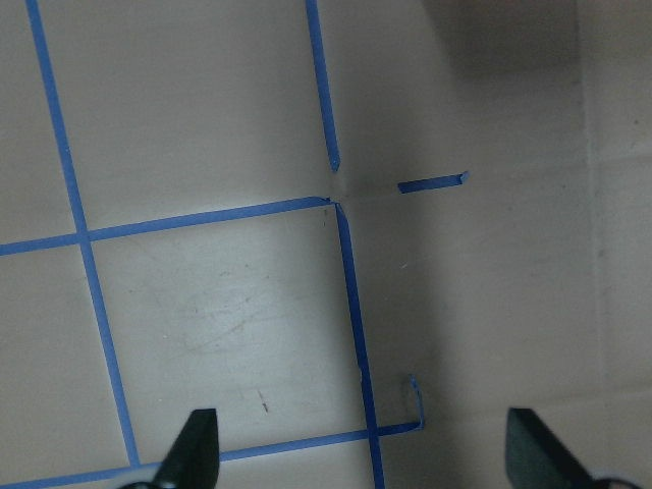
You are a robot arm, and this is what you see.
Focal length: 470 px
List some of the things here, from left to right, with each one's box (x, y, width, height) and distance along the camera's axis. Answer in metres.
- blue tape strip: [0, 234, 78, 22], 0.438 m
- blue tape strip: [220, 430, 148, 31], 0.477 m
- blue tape strip: [379, 422, 43, 15], 0.479 m
- blue tape strip: [397, 171, 73, 23], 0.444 m

